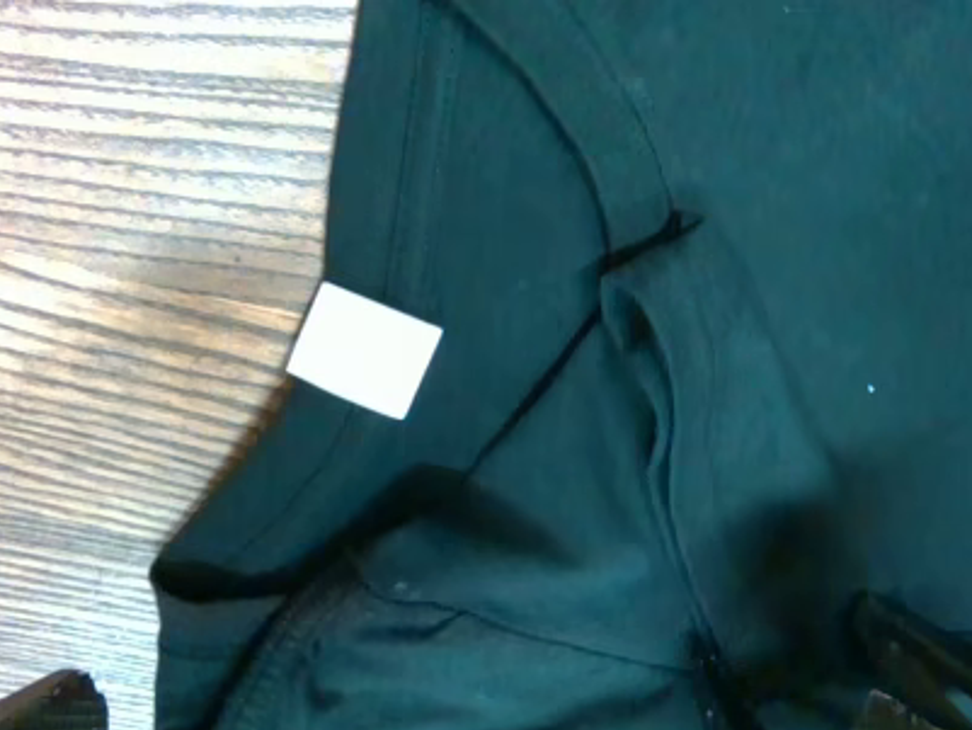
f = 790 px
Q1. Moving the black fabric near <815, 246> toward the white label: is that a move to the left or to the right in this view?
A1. left

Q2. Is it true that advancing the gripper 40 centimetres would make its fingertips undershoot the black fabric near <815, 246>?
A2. no

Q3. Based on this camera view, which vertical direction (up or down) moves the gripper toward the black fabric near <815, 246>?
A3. up

